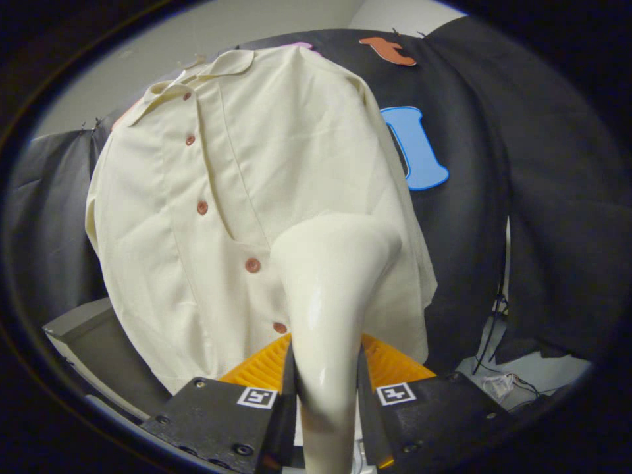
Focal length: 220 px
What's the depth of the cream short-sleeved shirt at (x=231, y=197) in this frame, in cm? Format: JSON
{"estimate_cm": 18.7}
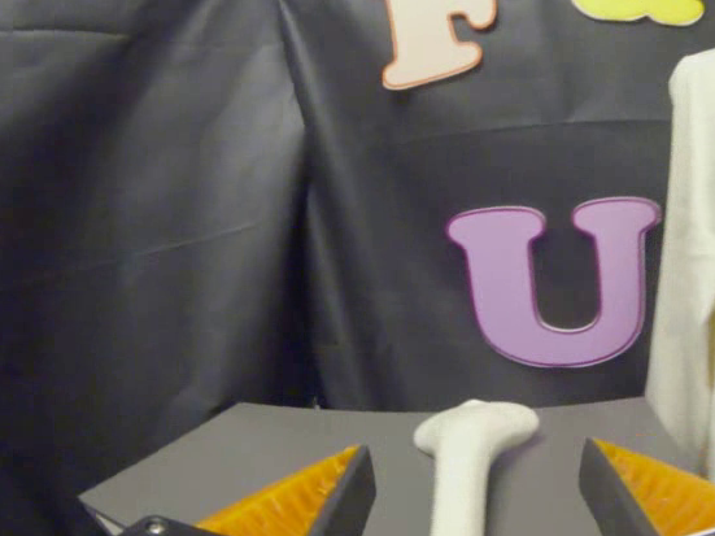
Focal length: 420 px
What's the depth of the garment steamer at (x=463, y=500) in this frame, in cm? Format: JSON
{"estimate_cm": 20.7}
